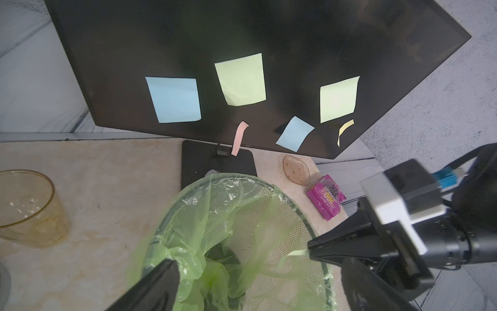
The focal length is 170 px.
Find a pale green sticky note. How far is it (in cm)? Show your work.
Pixel: (240, 72)
Endpoints: (221, 86), (263, 76)
Apparent span = sqrt((263 - 221)^2 + (86 - 76)^2) = 43 px
Physical span ≈ 7.3 cm
Distance from the camera = focal length * physical span / apparent span = 170 * 7.3 / 43 = 28.9 cm
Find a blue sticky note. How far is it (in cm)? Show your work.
Pixel: (173, 92)
Endpoints: (152, 100), (198, 96)
Apparent span = sqrt((198 - 152)^2 + (100 - 96)^2) = 46 px
Physical span ≈ 7.5 cm
Distance from the camera = focal length * physical span / apparent span = 170 * 7.5 / 46 = 27.7 cm
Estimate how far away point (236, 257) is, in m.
0.40
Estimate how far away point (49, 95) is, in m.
0.38
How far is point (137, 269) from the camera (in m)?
0.16
